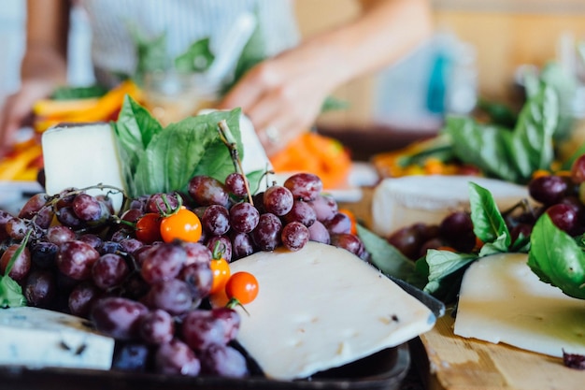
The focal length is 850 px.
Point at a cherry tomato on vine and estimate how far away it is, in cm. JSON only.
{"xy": [181, 226], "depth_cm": 45.6}
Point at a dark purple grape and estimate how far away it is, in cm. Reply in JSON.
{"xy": [118, 317], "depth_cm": 40.9}
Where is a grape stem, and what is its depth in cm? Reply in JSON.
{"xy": [234, 153], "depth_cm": 50.4}
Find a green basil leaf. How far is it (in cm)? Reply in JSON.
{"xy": [187, 153], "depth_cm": 54.0}
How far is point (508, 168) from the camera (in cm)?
76.4
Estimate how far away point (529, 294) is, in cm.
49.8
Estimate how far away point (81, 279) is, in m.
0.444
